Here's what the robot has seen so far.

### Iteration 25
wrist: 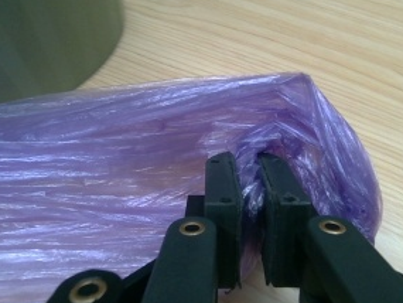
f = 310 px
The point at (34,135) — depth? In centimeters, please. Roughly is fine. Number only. 13
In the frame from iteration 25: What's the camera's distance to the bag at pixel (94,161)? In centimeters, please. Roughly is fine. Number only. 12

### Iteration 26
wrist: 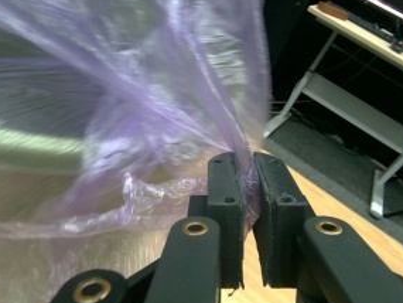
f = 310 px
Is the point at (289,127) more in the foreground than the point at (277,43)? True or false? False
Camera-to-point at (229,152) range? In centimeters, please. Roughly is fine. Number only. 11
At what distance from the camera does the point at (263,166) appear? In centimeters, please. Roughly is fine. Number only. 9

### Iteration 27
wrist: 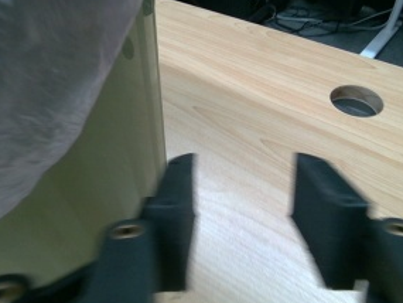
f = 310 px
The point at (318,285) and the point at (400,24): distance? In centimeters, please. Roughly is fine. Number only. 191

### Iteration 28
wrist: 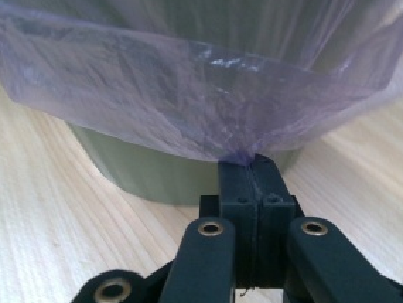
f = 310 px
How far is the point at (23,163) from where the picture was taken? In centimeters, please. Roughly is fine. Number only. 20
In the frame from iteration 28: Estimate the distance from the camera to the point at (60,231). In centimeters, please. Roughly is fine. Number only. 17
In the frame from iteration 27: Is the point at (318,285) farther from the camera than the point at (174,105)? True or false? False
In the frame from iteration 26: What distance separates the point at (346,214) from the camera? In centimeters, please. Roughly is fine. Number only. 47
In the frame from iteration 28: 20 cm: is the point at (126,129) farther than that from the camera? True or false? False
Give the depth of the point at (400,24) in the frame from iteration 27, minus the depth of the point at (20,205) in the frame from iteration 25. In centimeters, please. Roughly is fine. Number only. 151
